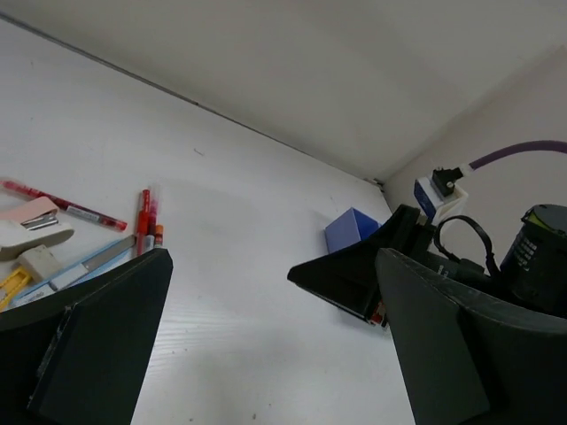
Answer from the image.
**Question:** Estimate the camera's range to the spot at column 325, row 288. Tell me briefly.
**Answer:** About 12 in.

**Question:** The spot at column 130, row 102 is how far from the spot at column 353, row 230? Tell me briefly.
**Answer:** My estimate is 15 in.

**Question:** The spot at column 232, row 67 is how far from the camera? Tell me briefly.
**Answer:** I'd estimate 23 in.

**Question:** Find the real distance, not the image one, between the spot at column 232, row 67 and the spot at column 325, row 288. Tell me briefly.
**Answer:** It comes to 18 in.

**Question:** Camera-to-spot at column 353, row 230 range? Tell me briefly.
**Answer:** Looks like 23 in.

**Question:** Identify the one closer to the camera: the spot at column 130, row 102 or the spot at column 345, row 191. Tell me briefly.
**Answer:** Closer: the spot at column 130, row 102

**Question:** From the spot at column 345, row 191, how far is the spot at column 383, row 342? Tell me briefly.
**Answer:** ~14 in

